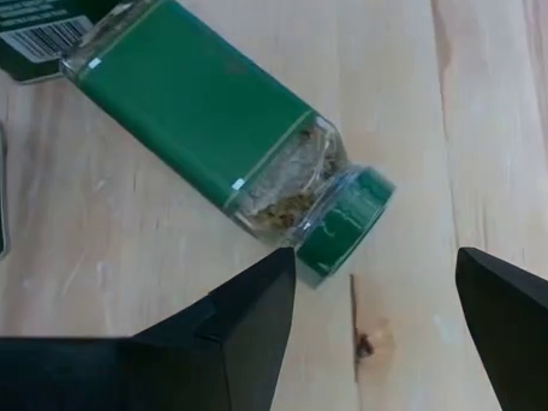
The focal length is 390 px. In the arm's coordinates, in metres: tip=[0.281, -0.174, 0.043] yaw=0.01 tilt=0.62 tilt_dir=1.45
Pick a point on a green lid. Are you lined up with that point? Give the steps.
Green lid: at (340, 231)
Going straight down, the gripper lands at: (345, 276)
Gap right in the picture ≈ -0.006 m
Gap up in the picture ≈ 0.011 m
Picture right, in the arm's axes = (cos(yaw), sin(yaw)) = (cos(0.01), sin(0.01)) = (1.000, 0.010)
Picture up, in the arm's axes = (-sin(yaw), cos(yaw)) = (-0.010, 1.000)
Move = gap right · picture right + gap up · picture up = -0.006 · (1.000, 0.010) + 0.011 · (-0.010, 1.000) = (-0.006, 0.011) m
Goal = tip + move = (0.281, -0.174) + (-0.006, 0.011) = (0.275, -0.163) m
Length of the move = √((-0.006)² + 0.011²) = 0.013 m
Lined up (within 0.02 m)? 0.013 < 0.02, so yes
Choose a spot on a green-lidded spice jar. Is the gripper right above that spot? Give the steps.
Green-lidded spice jar: at (244, 140)
Going straight down, the gripper lands at: (345, 276)
Gap right in the picture ≈ -0.036 m
Gap up in the picture ≈ 0.037 m
Picture right, in the arm's axes = (cos(yaw), sin(yaw)) = (cos(0.01), sin(0.01)) = (1.000, 0.010)
Picture up, in the arm's axes = (-sin(yaw), cos(yaw)) = (-0.010, 1.000)
Move = gap right · picture right + gap up · picture up = -0.036 · (1.000, 0.010) + 0.037 · (-0.010, 1.000) = (-0.036, 0.037) m
Goal = tip + move = (0.281, -0.174) + (-0.036, 0.037) = (0.245, -0.137) m
Length of the move = √((-0.036)² + 0.037²) = 0.052 m
Lined up (within 0.02 m)? 0.052 ≥ 0.02, so no
